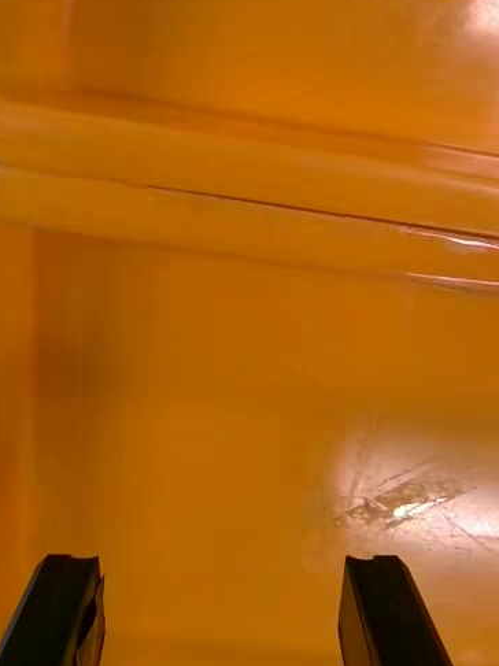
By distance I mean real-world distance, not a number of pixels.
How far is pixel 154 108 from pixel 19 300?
0.282ft

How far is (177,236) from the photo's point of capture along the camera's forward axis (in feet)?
0.459

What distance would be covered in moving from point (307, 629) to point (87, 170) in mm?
264

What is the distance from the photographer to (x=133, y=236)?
0.140m

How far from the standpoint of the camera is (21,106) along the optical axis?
0.410ft

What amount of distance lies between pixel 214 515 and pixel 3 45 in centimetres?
21.0

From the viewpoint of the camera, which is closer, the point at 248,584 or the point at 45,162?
the point at 45,162

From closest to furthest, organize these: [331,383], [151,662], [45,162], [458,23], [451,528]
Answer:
[45,162]
[458,23]
[331,383]
[451,528]
[151,662]

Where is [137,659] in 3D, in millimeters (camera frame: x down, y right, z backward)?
(177, -61, -296)

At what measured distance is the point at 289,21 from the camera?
17.8 cm

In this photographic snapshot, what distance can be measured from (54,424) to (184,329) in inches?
2.89

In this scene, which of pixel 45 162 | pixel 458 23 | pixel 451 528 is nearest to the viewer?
pixel 45 162

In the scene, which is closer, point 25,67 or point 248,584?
point 25,67

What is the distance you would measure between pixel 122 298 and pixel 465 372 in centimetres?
14.8

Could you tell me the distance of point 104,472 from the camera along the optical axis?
0.246 metres

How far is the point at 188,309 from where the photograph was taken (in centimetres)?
21.7

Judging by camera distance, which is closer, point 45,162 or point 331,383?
point 45,162

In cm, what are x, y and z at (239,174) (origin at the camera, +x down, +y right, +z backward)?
(-4.0, -0.3, -13.5)

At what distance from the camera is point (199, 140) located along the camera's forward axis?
0.428 ft

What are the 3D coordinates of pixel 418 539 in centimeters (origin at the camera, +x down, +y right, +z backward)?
(10.1, 8.3, -27.2)

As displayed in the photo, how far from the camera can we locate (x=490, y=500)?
265 mm

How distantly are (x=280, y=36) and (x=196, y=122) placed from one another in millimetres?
56

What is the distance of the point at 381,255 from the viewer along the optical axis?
0.146 meters
